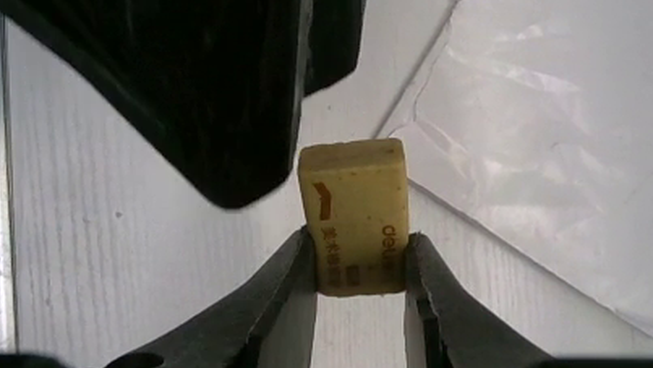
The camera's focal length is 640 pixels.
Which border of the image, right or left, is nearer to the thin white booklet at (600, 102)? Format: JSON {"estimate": "right"}
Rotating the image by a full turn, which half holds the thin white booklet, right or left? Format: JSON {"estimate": "right"}
